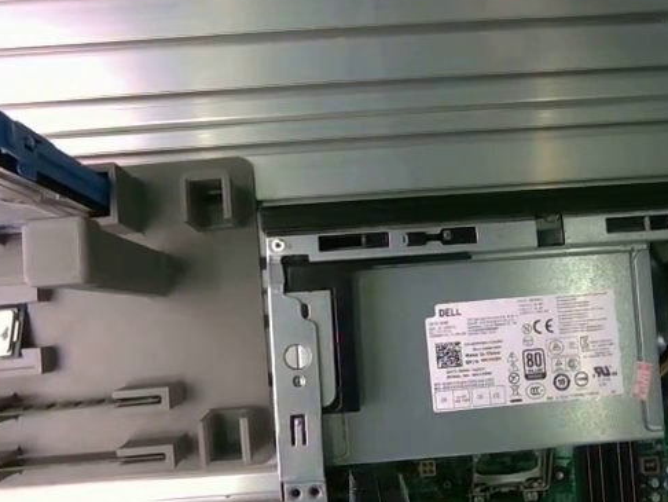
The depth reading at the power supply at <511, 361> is 0.21 meters.
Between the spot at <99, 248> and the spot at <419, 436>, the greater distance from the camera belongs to the spot at <99, 248>.
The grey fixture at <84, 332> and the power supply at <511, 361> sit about 0.28 meters from each other.
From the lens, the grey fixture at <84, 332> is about 0.36 meters away.
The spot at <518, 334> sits 0.21 meters from the camera.
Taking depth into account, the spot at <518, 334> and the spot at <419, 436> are 0.06 meters apart.
